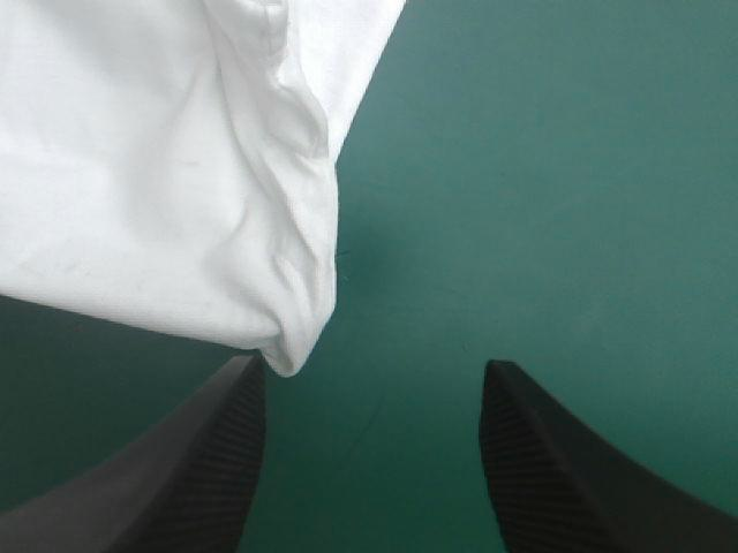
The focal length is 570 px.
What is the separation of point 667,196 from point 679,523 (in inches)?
7.87

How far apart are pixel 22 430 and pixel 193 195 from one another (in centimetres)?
11.2

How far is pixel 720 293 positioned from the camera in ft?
0.80

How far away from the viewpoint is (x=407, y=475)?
9.36 inches

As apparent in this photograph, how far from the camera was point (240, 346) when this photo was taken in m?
0.20

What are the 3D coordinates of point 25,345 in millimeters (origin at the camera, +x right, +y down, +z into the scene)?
(-126, 35, 213)

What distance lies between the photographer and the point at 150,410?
0.729 ft

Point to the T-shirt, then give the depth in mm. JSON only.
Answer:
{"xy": [149, 173], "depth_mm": 203}

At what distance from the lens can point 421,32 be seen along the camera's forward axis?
0.22 meters

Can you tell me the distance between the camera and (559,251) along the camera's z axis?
0.770 ft

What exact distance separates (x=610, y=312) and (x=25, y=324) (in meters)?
0.23

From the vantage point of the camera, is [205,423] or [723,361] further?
[723,361]

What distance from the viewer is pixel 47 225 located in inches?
7.94

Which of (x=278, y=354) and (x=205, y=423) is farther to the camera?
(x=278, y=354)

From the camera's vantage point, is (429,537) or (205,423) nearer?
(205,423)

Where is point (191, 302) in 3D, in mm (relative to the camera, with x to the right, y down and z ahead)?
(-61, 18, 200)

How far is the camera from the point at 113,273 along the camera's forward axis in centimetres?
20.2

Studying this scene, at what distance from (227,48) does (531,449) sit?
16.6 centimetres
